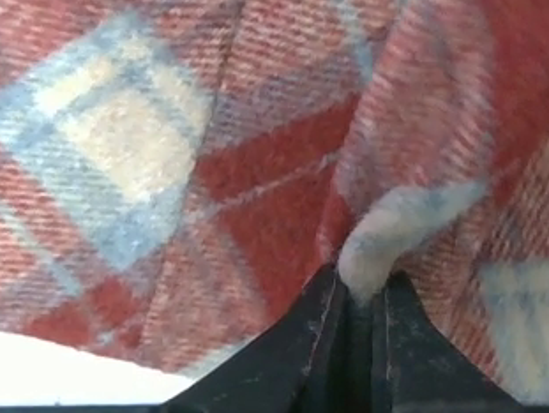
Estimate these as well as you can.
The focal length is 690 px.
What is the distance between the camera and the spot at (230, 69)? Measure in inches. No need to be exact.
About 6in
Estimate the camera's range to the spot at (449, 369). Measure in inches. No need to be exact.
About 3in
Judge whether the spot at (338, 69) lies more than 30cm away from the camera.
No
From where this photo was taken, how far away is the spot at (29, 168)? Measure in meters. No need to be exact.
About 0.16m
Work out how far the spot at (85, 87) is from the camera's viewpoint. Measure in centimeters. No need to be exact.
About 16cm
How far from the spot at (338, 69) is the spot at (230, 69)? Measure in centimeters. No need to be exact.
About 2cm
